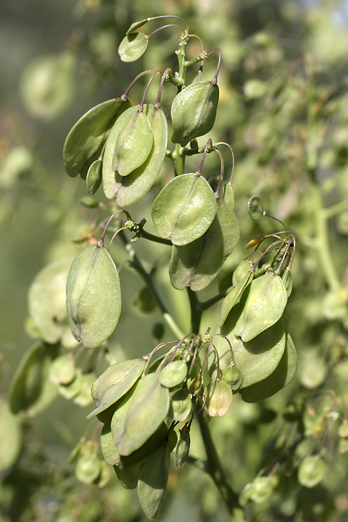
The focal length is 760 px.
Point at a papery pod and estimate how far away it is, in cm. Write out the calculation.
Position in the image: (93, 296)
Opposite edges: (92, 347), (93, 245)
Apparent span = sqrt((93 - 92)^2 + (347 - 245)^2) = 102 px
Real span: about 2.0 cm
Distance = focal length * real span / apparent span = 760 * 2.0 / 102 = 14.9 cm
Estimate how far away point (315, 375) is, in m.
0.212
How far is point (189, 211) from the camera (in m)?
0.145
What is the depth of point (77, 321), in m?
0.151
